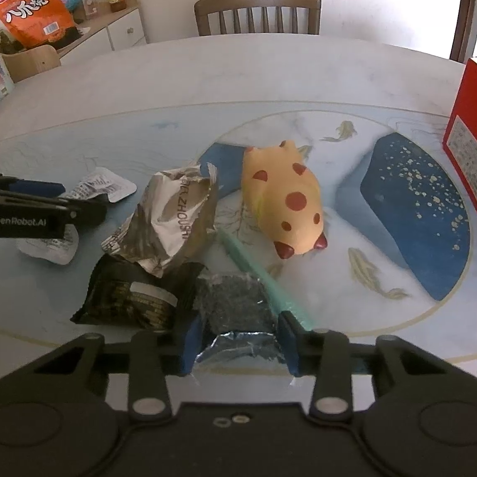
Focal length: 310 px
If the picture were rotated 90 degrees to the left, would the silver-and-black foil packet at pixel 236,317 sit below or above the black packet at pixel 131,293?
Above
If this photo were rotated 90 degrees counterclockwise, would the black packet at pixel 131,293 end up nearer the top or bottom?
Bottom
